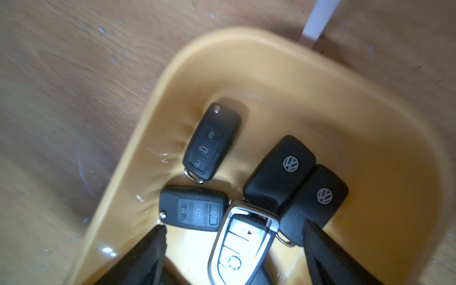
- What's the lateral misalignment of the black car key seen at [192, 208] relative to the jaws? Answer in a sentence.
- To line the gripper up with the black car key seen at [192, 208], it needs to move 3.4cm left.
- The black car key seen at [192, 208]: how far in front of the fingers, along the direction the hand points? Answer in a sentence.
- Measured along the approach axis, the fingertips are short of the black car key seen at [192, 208] by 3.7cm.
